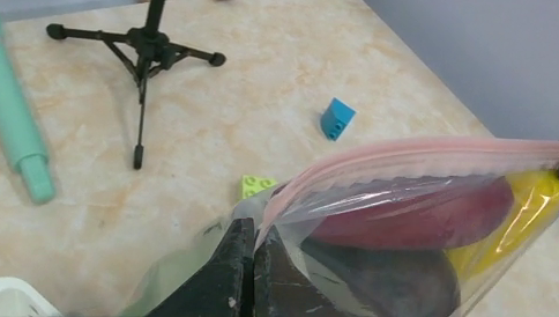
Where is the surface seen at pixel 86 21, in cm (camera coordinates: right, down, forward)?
(-22.4, -15.8, 56.9)

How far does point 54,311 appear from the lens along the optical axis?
0.310 m

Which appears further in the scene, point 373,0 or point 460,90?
point 373,0

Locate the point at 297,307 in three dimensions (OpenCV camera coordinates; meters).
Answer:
(0.003, 0.025, 0.083)

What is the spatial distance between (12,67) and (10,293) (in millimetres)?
246

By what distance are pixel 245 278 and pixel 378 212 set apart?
0.340 feet

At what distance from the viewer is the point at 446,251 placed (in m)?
0.225

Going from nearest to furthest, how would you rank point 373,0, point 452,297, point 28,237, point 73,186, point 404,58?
point 452,297 < point 28,237 < point 73,186 < point 404,58 < point 373,0

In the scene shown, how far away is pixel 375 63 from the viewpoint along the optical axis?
0.736 m

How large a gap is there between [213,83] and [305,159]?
5.47 inches

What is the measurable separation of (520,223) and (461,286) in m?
0.041

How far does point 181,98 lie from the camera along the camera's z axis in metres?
0.551

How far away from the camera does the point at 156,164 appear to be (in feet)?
1.590

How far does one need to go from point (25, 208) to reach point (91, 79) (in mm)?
169

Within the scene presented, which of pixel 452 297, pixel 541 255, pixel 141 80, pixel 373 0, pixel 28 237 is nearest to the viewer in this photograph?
pixel 452 297

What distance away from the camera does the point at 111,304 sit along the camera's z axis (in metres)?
0.387

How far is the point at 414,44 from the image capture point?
2.822 feet

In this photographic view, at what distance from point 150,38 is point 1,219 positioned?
0.214 meters

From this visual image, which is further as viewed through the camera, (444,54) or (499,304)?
(444,54)

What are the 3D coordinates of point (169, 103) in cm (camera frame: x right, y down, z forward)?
(-12.1, -5.9, 53.9)

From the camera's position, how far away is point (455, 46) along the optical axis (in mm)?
810

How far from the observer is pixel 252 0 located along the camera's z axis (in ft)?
2.355

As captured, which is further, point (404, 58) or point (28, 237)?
point (404, 58)
